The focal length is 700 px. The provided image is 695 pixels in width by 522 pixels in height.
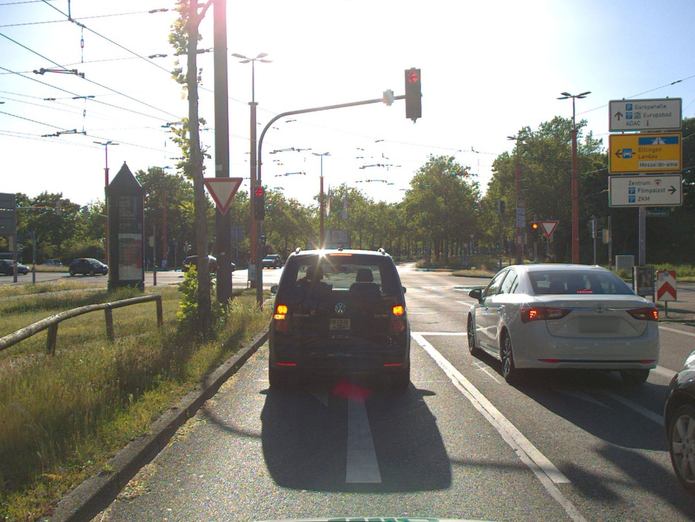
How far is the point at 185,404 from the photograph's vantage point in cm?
679

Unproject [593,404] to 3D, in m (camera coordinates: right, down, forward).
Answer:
(2.64, 1.46, 7.55)

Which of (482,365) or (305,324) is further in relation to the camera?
(482,365)

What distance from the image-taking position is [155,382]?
289 inches

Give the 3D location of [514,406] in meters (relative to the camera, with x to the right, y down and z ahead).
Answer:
(1.77, 1.48, 7.47)

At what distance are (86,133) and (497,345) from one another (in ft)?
53.9

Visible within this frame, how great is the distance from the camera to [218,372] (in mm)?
8715

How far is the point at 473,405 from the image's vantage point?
7577mm

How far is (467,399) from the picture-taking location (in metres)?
7.84

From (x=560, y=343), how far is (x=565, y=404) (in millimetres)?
765

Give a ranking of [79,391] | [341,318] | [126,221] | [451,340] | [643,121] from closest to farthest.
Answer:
1. [79,391]
2. [341,318]
3. [451,340]
4. [643,121]
5. [126,221]

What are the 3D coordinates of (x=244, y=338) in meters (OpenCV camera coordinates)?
(-1.75, 1.25, 11.91)

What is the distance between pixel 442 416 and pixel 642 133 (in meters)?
18.3

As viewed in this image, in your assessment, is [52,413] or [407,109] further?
[407,109]

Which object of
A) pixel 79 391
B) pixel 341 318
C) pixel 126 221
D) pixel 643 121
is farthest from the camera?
pixel 126 221

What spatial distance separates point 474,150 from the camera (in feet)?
113

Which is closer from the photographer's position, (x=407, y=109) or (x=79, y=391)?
(x=79, y=391)

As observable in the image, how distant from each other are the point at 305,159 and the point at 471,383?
24.6 m

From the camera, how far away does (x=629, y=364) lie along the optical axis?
8.09 meters

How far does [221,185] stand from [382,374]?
7.23m

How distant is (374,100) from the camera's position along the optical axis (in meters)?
17.4

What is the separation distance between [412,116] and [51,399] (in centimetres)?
1232

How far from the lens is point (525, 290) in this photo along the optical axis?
8.94 meters
